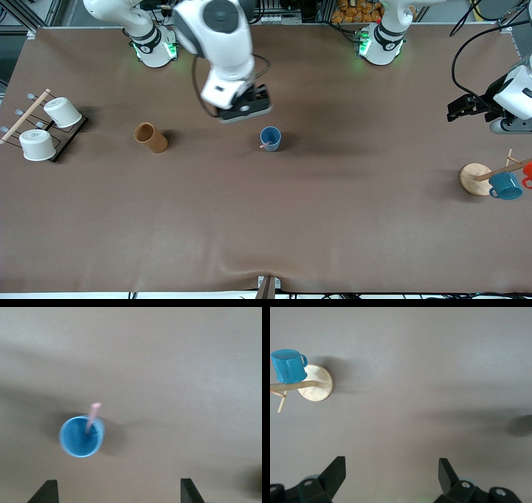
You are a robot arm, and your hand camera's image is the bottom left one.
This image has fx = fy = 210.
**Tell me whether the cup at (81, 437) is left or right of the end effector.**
Left

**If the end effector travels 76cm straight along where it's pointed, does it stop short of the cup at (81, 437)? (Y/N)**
N

